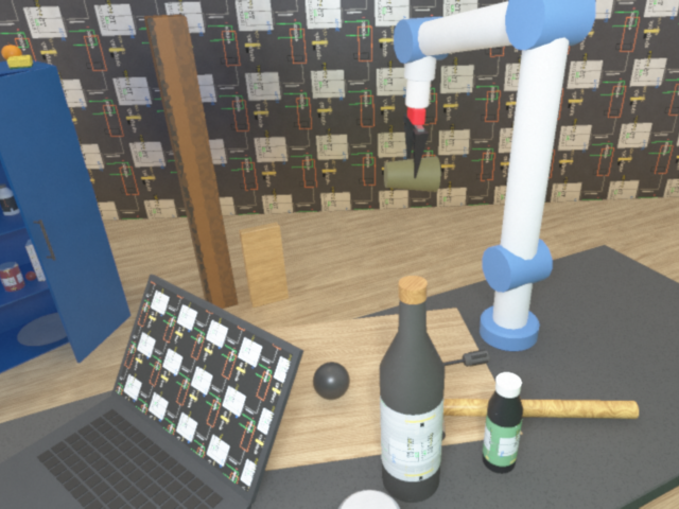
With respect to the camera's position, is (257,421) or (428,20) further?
(428,20)

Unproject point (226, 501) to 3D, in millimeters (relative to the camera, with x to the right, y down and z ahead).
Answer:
(-141, 309, 663)

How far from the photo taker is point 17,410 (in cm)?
209.1

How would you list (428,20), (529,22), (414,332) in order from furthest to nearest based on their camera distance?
(428,20) > (529,22) > (414,332)

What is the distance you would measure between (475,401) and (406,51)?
64.3 centimetres

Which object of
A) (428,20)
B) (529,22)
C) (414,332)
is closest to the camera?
(414,332)

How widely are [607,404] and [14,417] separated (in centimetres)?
213.0

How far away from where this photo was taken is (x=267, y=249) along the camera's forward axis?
2.507 meters

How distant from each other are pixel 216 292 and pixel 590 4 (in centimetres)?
218.5

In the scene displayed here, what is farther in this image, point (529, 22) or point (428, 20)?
point (428, 20)

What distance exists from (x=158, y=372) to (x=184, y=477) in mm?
164

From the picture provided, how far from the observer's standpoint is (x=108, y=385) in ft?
7.168

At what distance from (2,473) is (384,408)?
530 mm

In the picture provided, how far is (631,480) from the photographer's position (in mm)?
654

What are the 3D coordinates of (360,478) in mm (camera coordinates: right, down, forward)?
(28, 297, 690)

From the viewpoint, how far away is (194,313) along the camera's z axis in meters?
0.770

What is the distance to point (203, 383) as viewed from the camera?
73.8 centimetres

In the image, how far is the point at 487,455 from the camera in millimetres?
679

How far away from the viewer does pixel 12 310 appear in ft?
8.377

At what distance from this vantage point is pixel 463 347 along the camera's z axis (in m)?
0.911

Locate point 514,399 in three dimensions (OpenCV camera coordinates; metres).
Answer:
(0.214, 0.178, 0.629)

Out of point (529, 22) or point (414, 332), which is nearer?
point (414, 332)

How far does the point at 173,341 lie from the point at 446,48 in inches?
25.77
